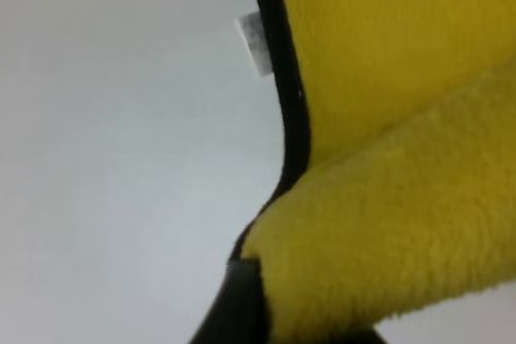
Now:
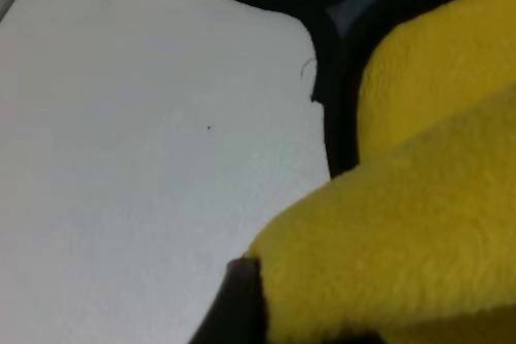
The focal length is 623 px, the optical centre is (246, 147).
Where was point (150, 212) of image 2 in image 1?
out of view
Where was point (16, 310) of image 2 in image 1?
out of view
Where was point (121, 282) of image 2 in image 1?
[76, 50]
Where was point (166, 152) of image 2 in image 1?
out of view
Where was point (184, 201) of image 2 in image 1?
out of view
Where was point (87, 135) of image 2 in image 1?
out of view
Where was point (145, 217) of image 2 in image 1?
out of view
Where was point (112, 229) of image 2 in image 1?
[67, 7]
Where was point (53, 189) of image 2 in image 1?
out of view
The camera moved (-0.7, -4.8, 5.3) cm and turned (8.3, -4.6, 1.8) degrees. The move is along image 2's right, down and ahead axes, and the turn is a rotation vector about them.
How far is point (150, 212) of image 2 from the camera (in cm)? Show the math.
Match in image 1: out of view, so can't triangulate
Depth by eye: about 22.1 cm
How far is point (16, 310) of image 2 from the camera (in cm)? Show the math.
Match in image 1: out of view, so can't triangulate
Depth by eye: about 24.6 cm
